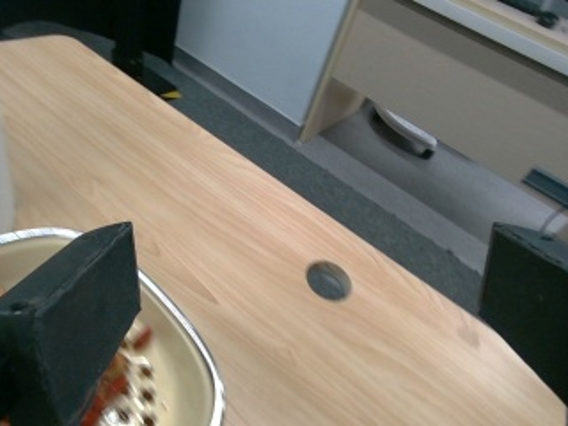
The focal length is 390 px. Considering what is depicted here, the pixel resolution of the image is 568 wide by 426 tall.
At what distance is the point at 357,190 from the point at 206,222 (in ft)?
3.987

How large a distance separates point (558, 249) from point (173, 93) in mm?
1741

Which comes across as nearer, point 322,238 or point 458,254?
point 322,238

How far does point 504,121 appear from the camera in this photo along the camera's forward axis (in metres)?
1.221

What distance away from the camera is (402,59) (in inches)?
51.67

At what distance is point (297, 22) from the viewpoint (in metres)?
1.436

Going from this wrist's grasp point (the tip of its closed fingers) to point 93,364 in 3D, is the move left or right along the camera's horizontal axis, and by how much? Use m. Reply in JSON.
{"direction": "left", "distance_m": 0.042}

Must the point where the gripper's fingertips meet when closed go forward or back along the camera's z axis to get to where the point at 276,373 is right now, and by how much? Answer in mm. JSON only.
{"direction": "forward", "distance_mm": 197}

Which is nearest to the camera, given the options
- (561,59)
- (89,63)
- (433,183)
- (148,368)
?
(148,368)

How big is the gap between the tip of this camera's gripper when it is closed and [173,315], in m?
0.099

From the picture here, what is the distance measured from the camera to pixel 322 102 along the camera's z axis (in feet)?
5.208

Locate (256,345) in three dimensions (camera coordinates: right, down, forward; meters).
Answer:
(-0.023, 0.110, 0.321)

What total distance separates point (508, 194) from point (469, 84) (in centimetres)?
86.7

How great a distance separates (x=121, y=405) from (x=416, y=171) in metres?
1.761

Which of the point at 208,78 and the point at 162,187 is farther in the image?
the point at 208,78

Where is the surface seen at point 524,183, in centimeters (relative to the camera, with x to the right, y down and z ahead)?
(78.6, -9.6, 127.1)

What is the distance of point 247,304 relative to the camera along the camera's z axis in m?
0.347

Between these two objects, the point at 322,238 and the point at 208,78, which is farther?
the point at 208,78

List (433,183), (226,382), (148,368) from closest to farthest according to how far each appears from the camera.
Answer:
(148,368), (226,382), (433,183)

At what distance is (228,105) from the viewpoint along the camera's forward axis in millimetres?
1728

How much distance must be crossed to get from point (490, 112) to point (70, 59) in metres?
1.189

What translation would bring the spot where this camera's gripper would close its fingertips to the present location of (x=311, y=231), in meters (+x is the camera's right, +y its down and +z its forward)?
(0.025, 0.015, 0.327)

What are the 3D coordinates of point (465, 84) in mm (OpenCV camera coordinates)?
(580, -411, 1237)

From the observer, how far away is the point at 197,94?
1720mm

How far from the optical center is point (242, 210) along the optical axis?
0.430m

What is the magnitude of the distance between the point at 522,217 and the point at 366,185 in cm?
77.3

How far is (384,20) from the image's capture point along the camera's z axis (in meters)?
1.286
